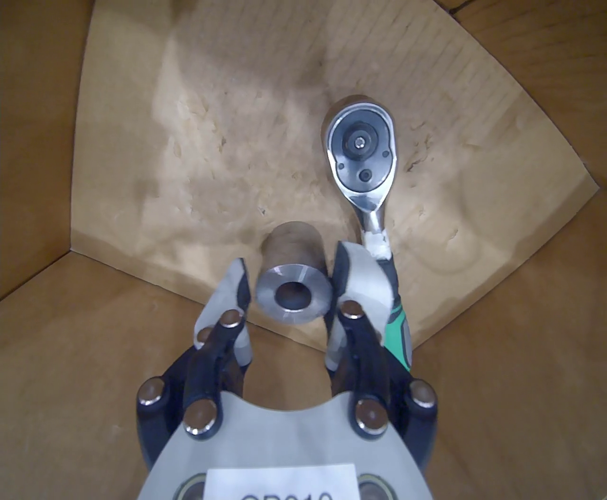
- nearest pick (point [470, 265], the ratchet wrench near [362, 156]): the ratchet wrench near [362, 156]
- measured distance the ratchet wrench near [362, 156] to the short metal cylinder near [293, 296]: 2.9 inches
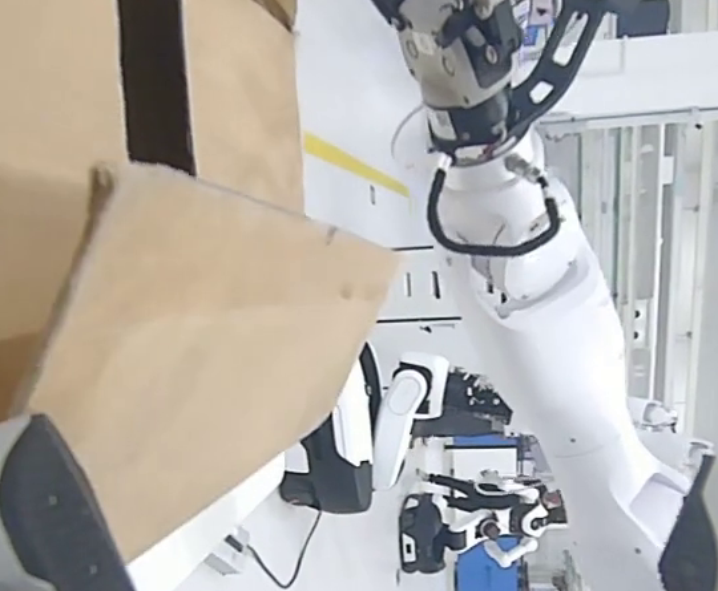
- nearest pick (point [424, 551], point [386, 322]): point [386, 322]
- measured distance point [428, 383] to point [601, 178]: 209.3 inches
